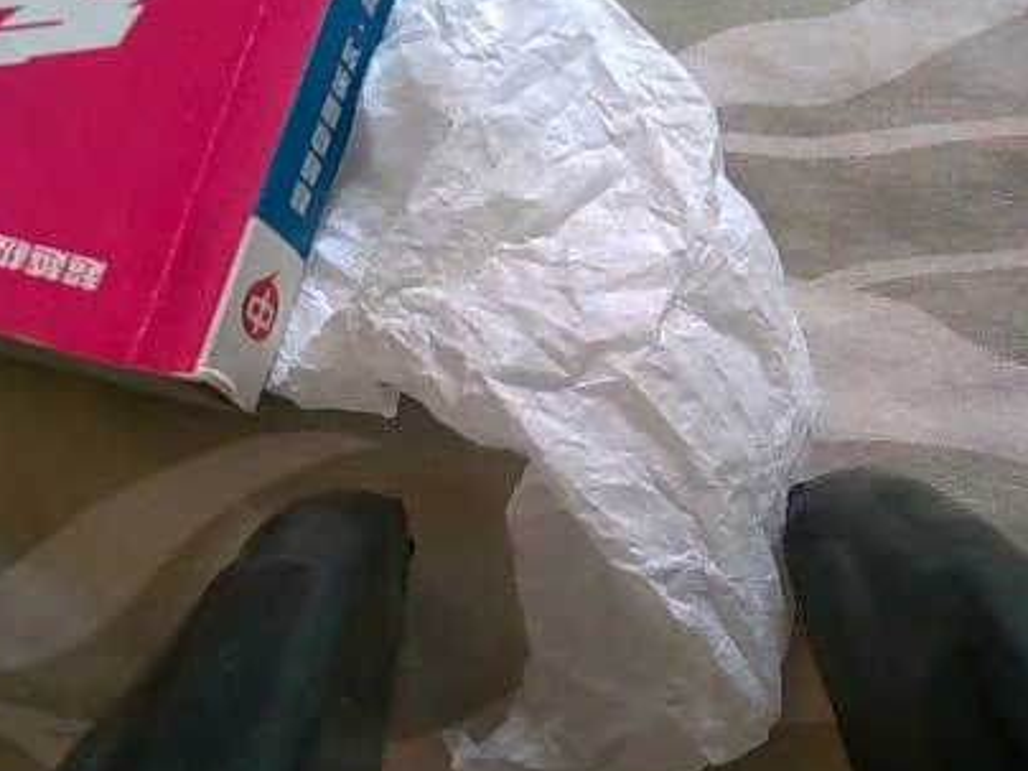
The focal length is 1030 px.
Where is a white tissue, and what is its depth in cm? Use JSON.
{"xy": [543, 263], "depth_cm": 9.7}
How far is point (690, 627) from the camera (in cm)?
9.2
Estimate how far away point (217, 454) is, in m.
0.11
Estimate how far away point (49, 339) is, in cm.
9.0
